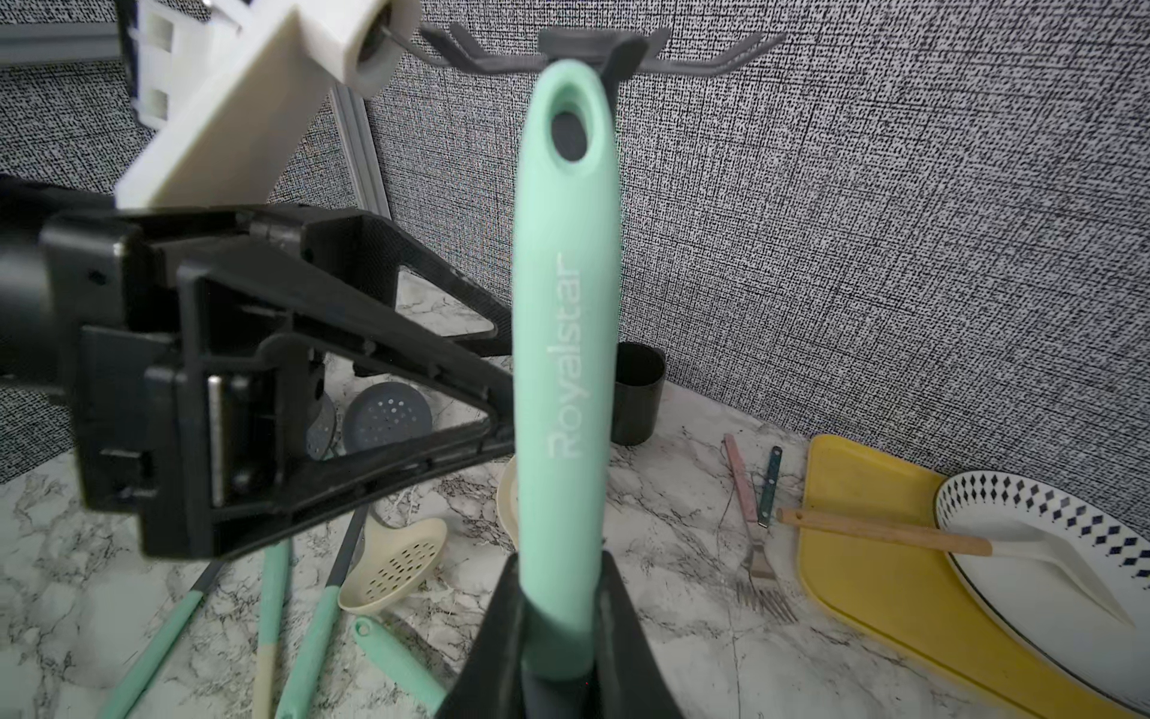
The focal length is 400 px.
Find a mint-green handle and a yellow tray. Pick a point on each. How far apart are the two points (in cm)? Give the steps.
Mint-green handle: pixel (565, 250), depth ≈ 5.8 cm
Yellow tray: pixel (892, 590), depth ≈ 39.0 cm
Gap across the image ≈ 39.7 cm
Depth gap = 39.0 - 5.8 = 33.2 cm
Total distance = √(gap across the image² + depth gap²) = √(39.7² + 33.2²) = 51.8 cm
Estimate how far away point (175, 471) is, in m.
0.083
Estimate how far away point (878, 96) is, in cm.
36.8
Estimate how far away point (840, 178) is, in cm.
41.2
